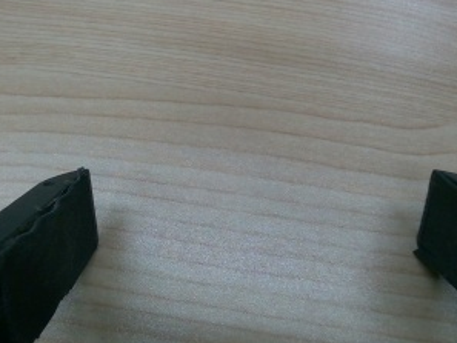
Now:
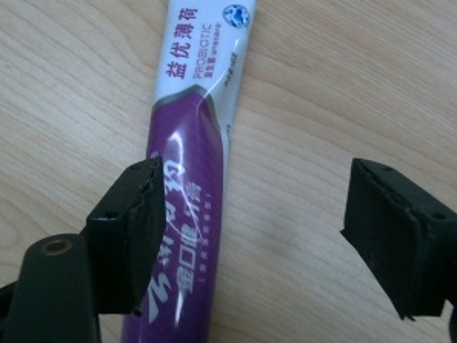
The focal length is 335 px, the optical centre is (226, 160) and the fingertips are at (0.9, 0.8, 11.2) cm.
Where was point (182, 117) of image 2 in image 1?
out of view
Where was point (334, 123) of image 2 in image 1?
[52, 108]
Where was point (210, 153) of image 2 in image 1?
out of view
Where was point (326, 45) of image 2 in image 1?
[36, 29]
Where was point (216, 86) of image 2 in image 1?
out of view
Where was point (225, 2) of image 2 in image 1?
out of view
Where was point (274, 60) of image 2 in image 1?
out of view
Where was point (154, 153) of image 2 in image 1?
out of view
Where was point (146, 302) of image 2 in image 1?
out of view
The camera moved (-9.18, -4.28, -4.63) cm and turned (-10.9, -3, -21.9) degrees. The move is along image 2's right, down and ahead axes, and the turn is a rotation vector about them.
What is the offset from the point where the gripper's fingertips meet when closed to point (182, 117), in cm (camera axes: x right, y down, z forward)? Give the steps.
Same point in image 1: out of view, so can't triangulate
Estimated depth ≈ 13.0 cm
Right of the camera = (x - centre x) · depth / focal length = (182 - 226) · 13.0 / 335 = -1.7 cm
Down from the camera = (y - centre y) · depth / focal length = (117 - 160) · 13.0 / 335 = -1.7 cm
Offset = (right, down, depth) - fingertips = (-1.7, -1.7, 13.0) - (0.9, 0.8, 11.2) = (-2.6, -2.5, 1.8) cm
Is that point where the fingertips would close? no
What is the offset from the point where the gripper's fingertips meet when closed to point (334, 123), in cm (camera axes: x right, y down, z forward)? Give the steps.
Same point in image 1: (52, 108)
Lens distortion: small
With the camera's turn undone = (52, 108) rotated by (10.9, 3, 21.9) degrees = (108, -19)
Shift in x = 108 - 334 = -226 px
Pixels from centre = 108 - 226 = -118 px
Depth = (focal length · move right - pixels from centre · move ahead) / shift = (335 · (-9.18) - (-118) · (-4.63)) / (-226) = (-3075.3 - 546.34) / (-226) = -3621.64 / (-226) = 16.0 cm
Right of the camera = (x - centre x) · depth / focal length = (334 - 226) · 16.0 / 335 = 5.2 cm
Down from the camera = (y - centre y) · depth / focal length = (123 - 160) · 16.0 / 335 = -1.8 cm
Offset = (right, down, depth) - fingertips = (5.2, -1.8, 16.0) - (0.9, 0.8, 11.2) = (4.3, -2.6, 4.8) cm
Is that point where the fingertips would close? no
